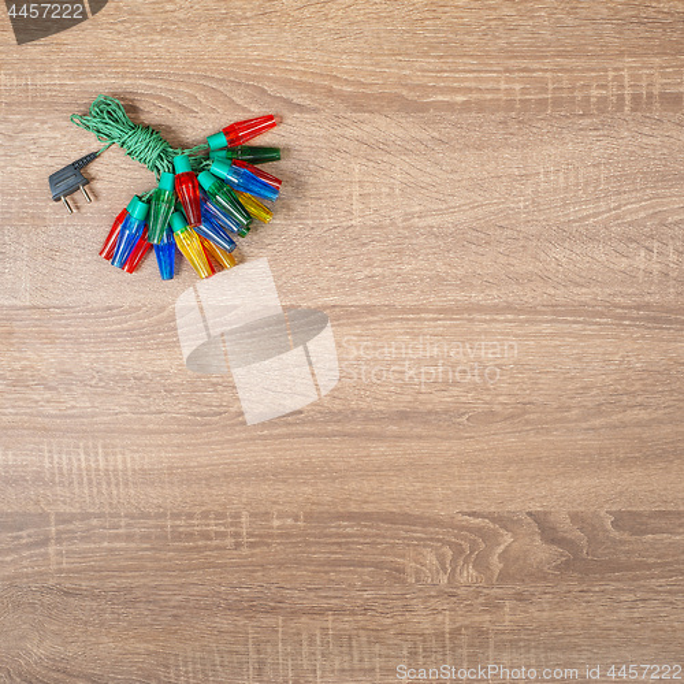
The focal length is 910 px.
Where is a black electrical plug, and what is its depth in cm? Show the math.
Pixel: (70, 181)
Endpoints: (55, 201), (90, 152)
Size in pixels = sqrt((90 - 55)^2 + (201 - 152)^2) = 60 px
Actual size ≈ 5.1 cm
Depth = focal length * actual size / size in pixels = 910 * 5.1 / 60 = 77.3 cm
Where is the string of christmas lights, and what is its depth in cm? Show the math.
Pixel: (181, 190)
Endpoints: (52, 174), (274, 201)
Size in pixels = sqrt((274 - 52)^2 + (201 - 174)^2) = 224 px
Actual size ≈ 18.6 cm
Depth = focal length * actual size / size in pixels = 910 * 18.6 / 224 = 75.6 cm
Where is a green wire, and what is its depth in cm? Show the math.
Pixel: (134, 137)
Endpoints: (73, 114), (205, 167)
Size in pixels = sqrt((205 - 73)^2 + (167 - 114)^2) = 142 px
Actual size ≈ 11.9 cm
Depth = focal length * actual size / size in pixels = 910 * 11.9 / 142 = 76.3 cm
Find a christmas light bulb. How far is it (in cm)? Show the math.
Pixel: (242, 132)
Endpoints: (209, 144), (279, 118)
Size in pixels = sqrt((279 - 209)^2 + (144 - 118)^2) = 75 px
Actual size ≈ 6.2 cm
Depth = focal length * actual size / size in pixels = 910 * 6.2 / 75 = 75.2 cm
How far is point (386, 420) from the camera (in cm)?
78.5
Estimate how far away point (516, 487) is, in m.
0.787
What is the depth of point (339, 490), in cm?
78.8
